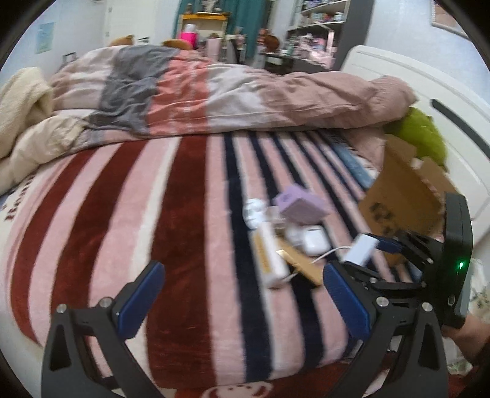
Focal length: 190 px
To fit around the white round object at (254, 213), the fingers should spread 3.5cm.
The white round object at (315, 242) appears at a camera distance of 25.5cm.
